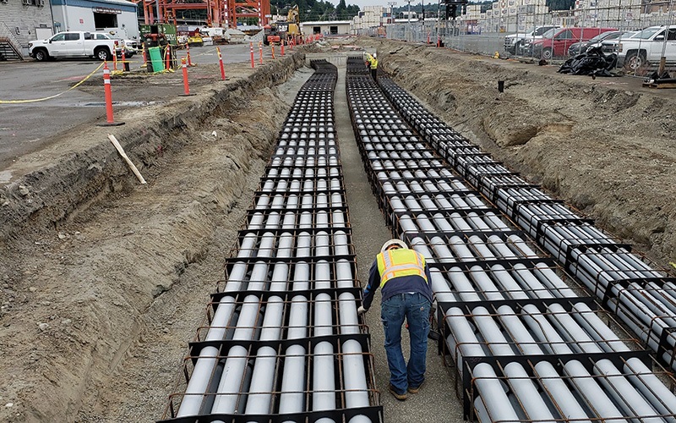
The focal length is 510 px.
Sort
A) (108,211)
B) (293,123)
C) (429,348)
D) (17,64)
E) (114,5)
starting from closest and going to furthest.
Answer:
(429,348), (108,211), (293,123), (17,64), (114,5)

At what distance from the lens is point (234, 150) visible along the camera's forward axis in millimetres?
13648

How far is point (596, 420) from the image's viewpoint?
4.30 m

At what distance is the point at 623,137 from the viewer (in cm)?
1307

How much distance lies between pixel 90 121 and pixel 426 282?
10465mm

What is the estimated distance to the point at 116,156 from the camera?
10164 millimetres

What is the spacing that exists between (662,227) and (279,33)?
52.8m

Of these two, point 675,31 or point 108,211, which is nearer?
point 108,211

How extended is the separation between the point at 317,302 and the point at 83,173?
5.25 m

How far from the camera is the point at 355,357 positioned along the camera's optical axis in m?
5.34

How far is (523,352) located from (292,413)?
2.59 meters

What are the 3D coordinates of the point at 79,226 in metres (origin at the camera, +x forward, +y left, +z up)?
(8.30, 4.22, -0.24)

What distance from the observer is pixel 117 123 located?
464 inches

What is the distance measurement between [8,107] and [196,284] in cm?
1025

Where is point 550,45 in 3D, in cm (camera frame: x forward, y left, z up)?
(2727, -1142, 892)

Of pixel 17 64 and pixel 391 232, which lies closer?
pixel 391 232

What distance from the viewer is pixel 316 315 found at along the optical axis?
6.17 metres

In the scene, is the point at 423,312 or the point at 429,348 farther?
the point at 429,348

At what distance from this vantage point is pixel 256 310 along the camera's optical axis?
20.6 feet

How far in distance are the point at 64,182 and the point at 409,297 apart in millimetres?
6248

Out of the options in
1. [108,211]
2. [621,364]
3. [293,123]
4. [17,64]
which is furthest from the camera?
[17,64]

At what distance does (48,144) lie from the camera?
33.1 ft

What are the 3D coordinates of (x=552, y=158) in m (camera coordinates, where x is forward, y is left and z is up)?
(12.69, -5.36, 1.32)
